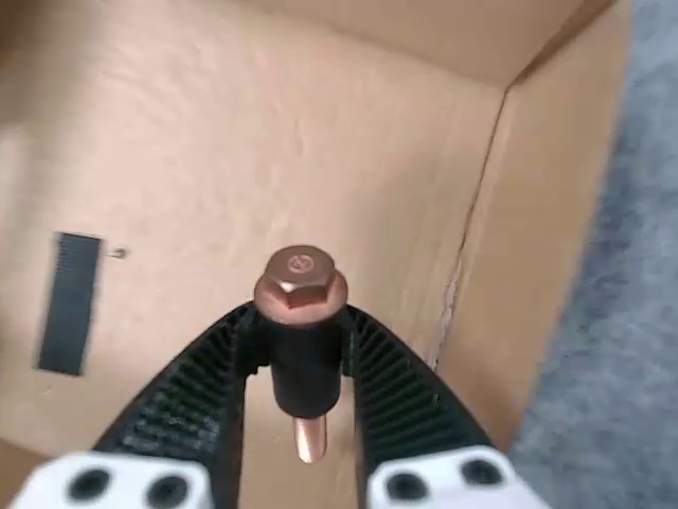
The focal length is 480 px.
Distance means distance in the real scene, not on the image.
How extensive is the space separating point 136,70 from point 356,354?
12.2 centimetres

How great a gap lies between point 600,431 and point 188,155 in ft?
0.565

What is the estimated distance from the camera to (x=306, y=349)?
11.5cm

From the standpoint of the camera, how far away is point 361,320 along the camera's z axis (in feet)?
0.406

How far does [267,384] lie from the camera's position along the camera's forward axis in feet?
0.563

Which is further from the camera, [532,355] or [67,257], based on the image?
[67,257]

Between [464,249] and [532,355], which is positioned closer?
[532,355]

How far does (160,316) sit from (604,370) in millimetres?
156

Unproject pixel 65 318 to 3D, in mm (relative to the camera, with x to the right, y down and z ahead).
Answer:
(-96, 25, 175)

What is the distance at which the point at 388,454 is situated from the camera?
84 millimetres

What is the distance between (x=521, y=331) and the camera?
137mm

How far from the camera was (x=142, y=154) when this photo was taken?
16.7cm

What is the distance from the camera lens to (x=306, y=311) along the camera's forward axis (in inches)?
4.36

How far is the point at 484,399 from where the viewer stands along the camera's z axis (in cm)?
14.4

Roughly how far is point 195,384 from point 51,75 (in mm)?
130

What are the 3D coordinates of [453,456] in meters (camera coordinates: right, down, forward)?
(0.021, 0.035, 0.081)

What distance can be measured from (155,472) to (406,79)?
129 mm

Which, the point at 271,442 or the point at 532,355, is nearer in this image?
the point at 532,355

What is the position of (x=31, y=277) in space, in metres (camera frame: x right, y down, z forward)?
(-0.107, 0.010, 0.173)

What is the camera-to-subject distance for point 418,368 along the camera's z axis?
10.5cm

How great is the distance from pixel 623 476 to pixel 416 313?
0.316 feet
